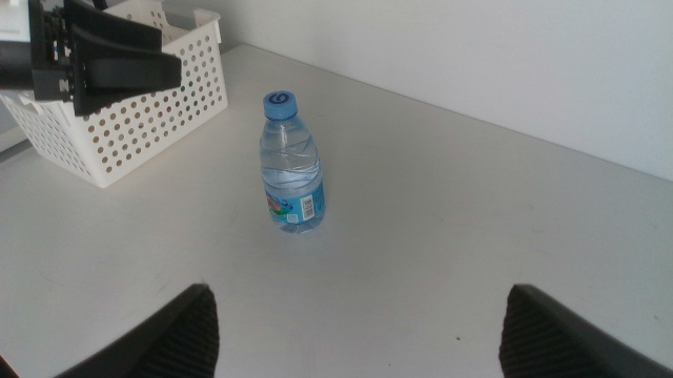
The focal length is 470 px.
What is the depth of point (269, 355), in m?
0.426
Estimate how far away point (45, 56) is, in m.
0.294
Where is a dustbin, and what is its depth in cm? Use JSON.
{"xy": [137, 121], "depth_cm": 61.6}
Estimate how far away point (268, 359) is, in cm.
42.2
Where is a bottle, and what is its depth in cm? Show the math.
Pixel: (292, 168)
Endpoints: (261, 164), (320, 159)
Apparent span = sqrt((320 - 261)^2 + (164 - 159)^2) = 59 px
Real span: about 6.1 cm
Distance from the camera = focal length * real span / apparent span = 470 * 6.1 / 59 = 48.6 cm
